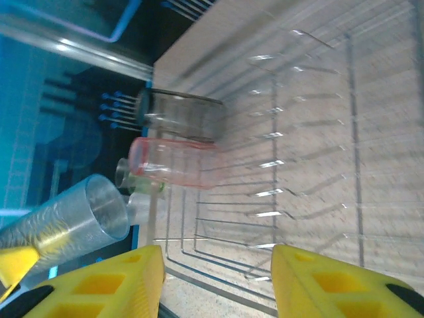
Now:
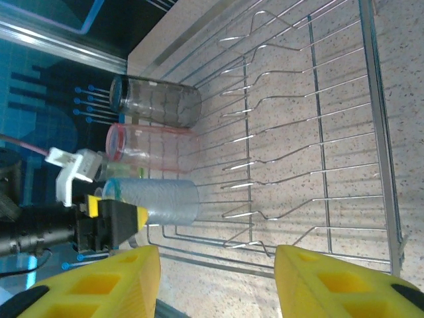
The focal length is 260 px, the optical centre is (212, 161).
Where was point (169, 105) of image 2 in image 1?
[193, 120]
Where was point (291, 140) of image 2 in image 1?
[322, 166]
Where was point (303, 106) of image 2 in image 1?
[336, 130]
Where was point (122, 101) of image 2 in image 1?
[146, 115]
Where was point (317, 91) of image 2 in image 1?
[353, 115]
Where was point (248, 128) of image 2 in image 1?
[276, 148]
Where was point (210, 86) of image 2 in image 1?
[236, 100]
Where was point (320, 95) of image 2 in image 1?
[356, 119]
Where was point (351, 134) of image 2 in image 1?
[391, 166]
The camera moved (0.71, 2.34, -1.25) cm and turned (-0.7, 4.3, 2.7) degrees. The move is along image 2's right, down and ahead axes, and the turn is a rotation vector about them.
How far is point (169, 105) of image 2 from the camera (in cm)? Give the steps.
Match in image 1: (193, 120)
Lens distortion: small
Corrected for the turn = (193, 120) rotated by (0.7, -4.3, -2.7) degrees = (171, 118)
Shift in y = 118 − 105 = 13 px
Pixels from centre = 118 − 161 = -43 px
Depth = (focal length × move down − pixels from centre × move ahead) / shift = (260 × 2.34 − (-43) × (-1.25)) / 13 = (608.4 − 53.75) / 13 = 554.65 / 13 = 42.7 cm
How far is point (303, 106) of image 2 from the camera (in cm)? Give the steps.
Match in image 1: (336, 130)
Lens distortion: small
Corrected for the turn = (336, 130) rotated by (0.7, -4.3, -2.7) degrees = (311, 123)
Shift in y = 123 − 106 = 17 px
Pixels from centre = 123 − 161 = -38 px
Depth = (focal length × move down − pixels from centre × move ahead) / shift = (260 × 2.34 − (-38) × (-1.25)) / 17 = (608.4 − 47.5) / 17 = 560.9 / 17 = 33.0 cm
